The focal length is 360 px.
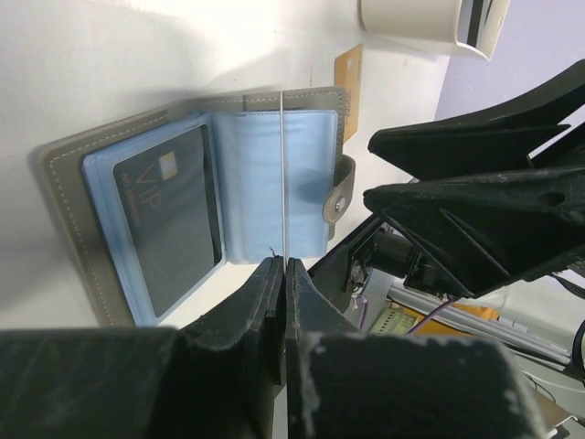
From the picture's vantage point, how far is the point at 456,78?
692 mm

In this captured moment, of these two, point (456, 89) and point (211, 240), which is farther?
point (456, 89)

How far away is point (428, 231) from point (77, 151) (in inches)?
6.46

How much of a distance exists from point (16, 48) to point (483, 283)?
0.22 meters

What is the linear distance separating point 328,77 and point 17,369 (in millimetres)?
287

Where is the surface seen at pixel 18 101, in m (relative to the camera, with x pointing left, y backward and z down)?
(0.089, -0.113, -0.039)

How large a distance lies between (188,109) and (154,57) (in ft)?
0.10

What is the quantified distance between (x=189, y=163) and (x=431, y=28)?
21.7 cm

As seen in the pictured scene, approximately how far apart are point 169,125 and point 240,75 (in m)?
0.06

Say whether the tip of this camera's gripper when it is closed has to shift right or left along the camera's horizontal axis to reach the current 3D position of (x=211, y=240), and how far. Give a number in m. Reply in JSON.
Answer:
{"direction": "left", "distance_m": 0.043}

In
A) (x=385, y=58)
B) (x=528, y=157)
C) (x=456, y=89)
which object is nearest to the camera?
(x=528, y=157)

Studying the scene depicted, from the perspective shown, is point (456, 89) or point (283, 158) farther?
point (456, 89)

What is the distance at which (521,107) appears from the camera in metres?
0.20

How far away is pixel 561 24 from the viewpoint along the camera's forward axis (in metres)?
0.59

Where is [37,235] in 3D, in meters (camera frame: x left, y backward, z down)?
(0.095, -0.130, 0.005)

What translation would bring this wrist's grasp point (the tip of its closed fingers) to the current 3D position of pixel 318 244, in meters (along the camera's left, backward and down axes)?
(-0.018, -0.070, -0.003)

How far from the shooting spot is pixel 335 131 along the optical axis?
0.613ft

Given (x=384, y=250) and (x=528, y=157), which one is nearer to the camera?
(x=528, y=157)

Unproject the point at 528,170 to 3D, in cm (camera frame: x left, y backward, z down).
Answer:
(-10.9, -16.6, -2.5)

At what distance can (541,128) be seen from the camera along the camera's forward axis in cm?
19.3

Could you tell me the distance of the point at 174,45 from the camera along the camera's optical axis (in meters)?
0.15

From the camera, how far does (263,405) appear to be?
3.22 inches

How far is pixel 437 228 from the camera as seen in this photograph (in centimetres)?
18.4

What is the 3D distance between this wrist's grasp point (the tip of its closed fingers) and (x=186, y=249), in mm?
64

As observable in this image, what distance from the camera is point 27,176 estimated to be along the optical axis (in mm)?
121

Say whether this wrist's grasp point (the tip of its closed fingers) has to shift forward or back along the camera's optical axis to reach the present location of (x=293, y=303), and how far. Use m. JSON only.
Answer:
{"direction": "back", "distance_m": 0.056}

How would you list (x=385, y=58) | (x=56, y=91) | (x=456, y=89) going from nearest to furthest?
1. (x=56, y=91)
2. (x=385, y=58)
3. (x=456, y=89)
